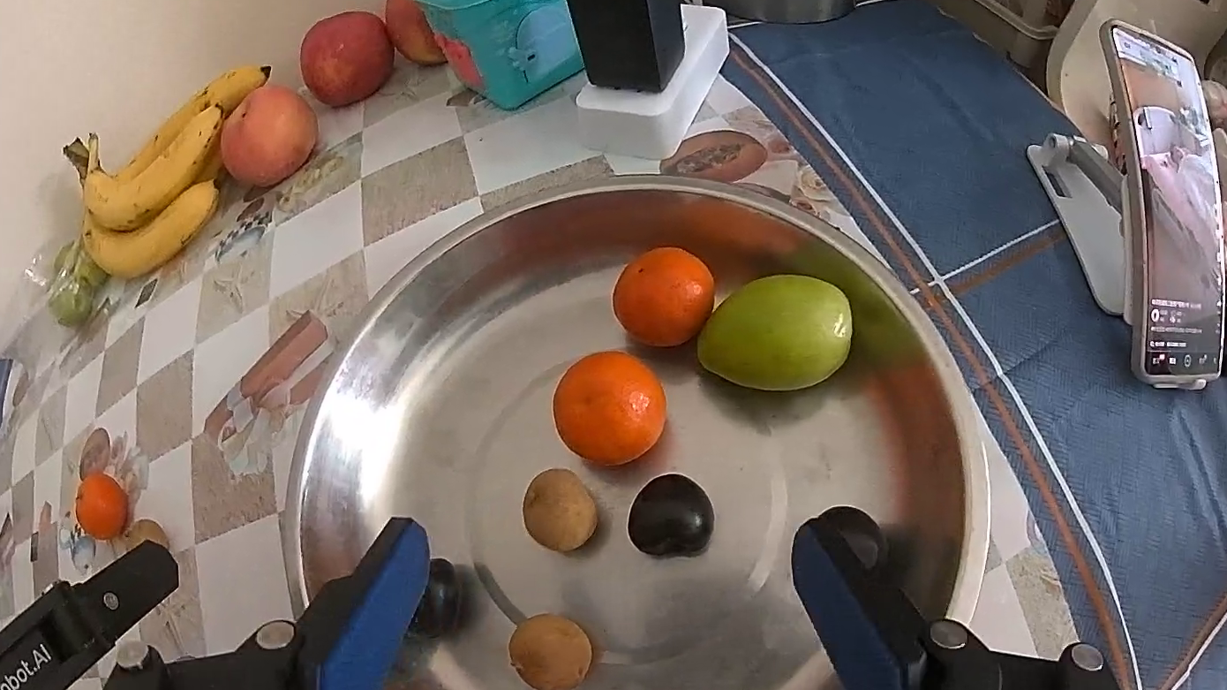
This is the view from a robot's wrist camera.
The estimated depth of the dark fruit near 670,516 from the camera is 158 millimetres.
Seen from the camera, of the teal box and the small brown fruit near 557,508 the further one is the teal box.
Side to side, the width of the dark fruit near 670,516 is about 26 millimetres.
